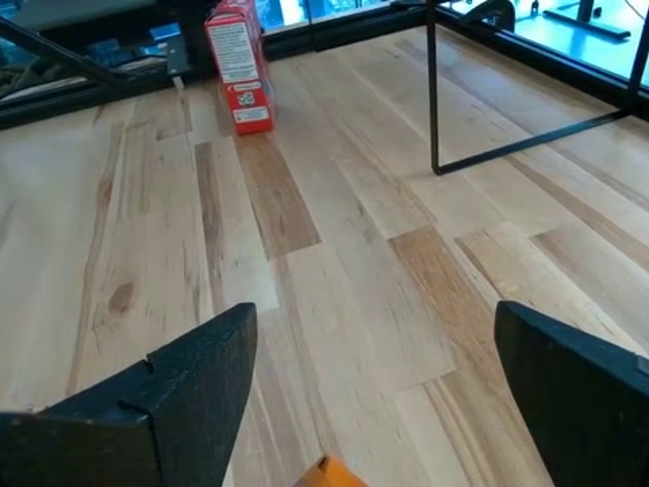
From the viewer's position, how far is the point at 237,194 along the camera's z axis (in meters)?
0.411

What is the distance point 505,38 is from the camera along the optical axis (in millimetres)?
561

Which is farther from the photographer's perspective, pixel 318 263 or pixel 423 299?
pixel 318 263

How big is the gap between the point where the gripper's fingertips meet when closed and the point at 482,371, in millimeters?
154

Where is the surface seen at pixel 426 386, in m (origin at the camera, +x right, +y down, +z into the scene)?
(0.055, 0.077, 0.235)

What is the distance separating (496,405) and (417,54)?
0.522 meters

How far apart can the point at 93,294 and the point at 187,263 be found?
72mm

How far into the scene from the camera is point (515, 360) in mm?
94

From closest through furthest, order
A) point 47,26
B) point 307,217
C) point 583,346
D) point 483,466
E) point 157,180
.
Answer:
point 583,346 < point 483,466 < point 307,217 < point 157,180 < point 47,26

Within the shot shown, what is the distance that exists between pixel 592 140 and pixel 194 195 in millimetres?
370

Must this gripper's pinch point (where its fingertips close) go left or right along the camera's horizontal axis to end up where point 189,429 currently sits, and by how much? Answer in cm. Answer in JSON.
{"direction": "left", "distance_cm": 3.6}

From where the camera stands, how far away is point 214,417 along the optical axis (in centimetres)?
8.1

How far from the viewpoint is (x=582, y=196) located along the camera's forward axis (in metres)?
0.328

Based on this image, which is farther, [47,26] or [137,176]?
[47,26]

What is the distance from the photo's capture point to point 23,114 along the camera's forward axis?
0.645m

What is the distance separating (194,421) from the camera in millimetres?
72

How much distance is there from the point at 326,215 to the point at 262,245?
0.058 meters

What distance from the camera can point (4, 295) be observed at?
0.355m

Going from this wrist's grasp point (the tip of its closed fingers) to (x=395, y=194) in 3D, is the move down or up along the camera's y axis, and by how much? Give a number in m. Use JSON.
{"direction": "up", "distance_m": 0.060}

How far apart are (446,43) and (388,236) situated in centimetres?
42.9

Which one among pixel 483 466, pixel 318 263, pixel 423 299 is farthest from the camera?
pixel 318 263

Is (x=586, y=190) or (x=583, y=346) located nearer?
(x=583, y=346)

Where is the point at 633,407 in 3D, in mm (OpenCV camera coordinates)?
(44, 24, 61)

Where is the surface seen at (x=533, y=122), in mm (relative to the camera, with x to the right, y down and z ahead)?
(205, -119, 422)

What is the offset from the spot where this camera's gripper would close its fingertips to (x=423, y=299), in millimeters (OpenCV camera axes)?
(50, 18, 172)

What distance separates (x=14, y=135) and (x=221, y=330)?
69.4 cm

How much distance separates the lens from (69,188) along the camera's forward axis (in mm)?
476
